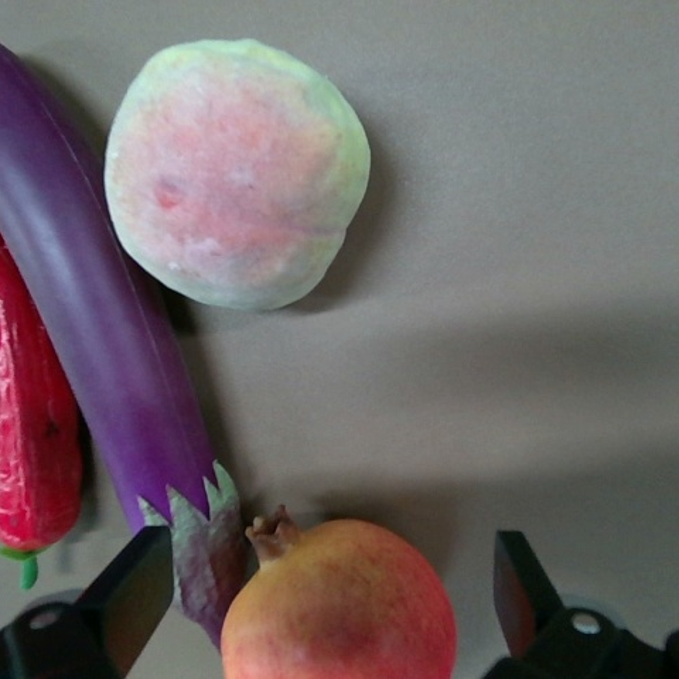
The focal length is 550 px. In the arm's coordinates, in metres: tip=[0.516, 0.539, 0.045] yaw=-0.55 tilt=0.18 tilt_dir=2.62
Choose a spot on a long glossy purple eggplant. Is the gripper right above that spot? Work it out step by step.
Long glossy purple eggplant: at (36, 170)
Spot straight below the gripper: (368, 479)
Offset right in the picture ≈ -0.101 m
Offset up in the picture ≈ 0.115 m
Picture right, in the arm's axes = (cos(yaw), sin(yaw)) = (cos(-0.55), sin(-0.55)) = (0.853, -0.523)
Picture up, in the arm's axes = (-sin(yaw), cos(yaw)) = (0.523, 0.853)
Move = offset right × picture right + offset up × picture up = -0.101 × (0.853, -0.523) + 0.115 × (0.523, 0.853) = (-0.026, 0.151) m
Goal = tip + move = (0.516, 0.539) + (-0.026, 0.151) = (0.490, 0.690) m
Distance to move = √((-0.026)² + 0.151²) = 0.153 m
Lined up (within 0.02 m)? 0.153 ≥ 0.02, so no
